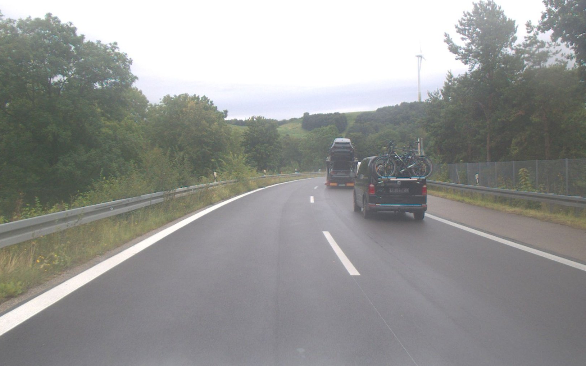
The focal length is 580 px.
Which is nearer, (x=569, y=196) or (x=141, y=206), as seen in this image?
(x=141, y=206)

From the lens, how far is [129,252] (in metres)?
10.1

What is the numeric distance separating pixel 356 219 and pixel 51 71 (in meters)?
26.1

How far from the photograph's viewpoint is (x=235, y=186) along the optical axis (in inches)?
1262

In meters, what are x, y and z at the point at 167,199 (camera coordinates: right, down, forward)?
(-3.72, 0.46, 17.17)

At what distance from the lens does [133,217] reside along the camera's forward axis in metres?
13.6

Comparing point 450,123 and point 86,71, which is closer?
point 86,71

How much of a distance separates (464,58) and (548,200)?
20195 millimetres

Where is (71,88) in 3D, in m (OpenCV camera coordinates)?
(-14.31, -5.83, 37.22)

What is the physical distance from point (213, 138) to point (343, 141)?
15457mm

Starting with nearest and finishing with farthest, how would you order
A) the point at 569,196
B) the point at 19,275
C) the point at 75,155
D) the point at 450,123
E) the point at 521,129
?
the point at 19,275, the point at 569,196, the point at 521,129, the point at 75,155, the point at 450,123

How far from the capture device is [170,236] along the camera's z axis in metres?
12.3

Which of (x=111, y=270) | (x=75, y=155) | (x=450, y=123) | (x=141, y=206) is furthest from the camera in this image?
(x=450, y=123)

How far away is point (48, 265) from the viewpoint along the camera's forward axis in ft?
25.0

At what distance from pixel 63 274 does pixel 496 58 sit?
118 feet

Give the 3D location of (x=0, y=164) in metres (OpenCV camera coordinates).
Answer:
(-20.45, -1.22, 40.29)

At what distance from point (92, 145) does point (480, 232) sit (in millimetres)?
30782

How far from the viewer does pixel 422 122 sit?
74.1 meters

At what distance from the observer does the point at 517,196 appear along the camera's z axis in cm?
2504

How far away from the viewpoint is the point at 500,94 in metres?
41.3

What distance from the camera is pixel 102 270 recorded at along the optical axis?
27.2 ft

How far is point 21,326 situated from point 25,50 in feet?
108

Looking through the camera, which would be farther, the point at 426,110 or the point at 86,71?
the point at 426,110
